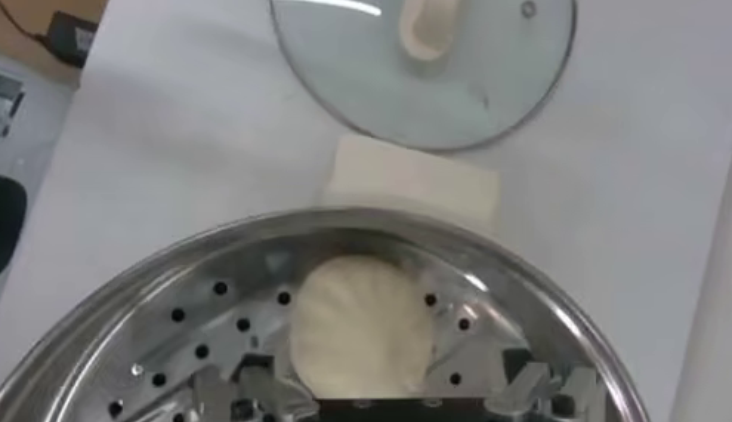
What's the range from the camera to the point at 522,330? Somewhere near 0.249 m.
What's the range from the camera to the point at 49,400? Somewhere near 0.213 m.
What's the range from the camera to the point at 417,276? Somewhere near 0.249 m.
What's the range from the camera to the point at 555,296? Somewhere near 0.238 m.
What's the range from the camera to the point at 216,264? Somewhere near 0.253 m.
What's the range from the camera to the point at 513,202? Somewhere near 0.439 m.
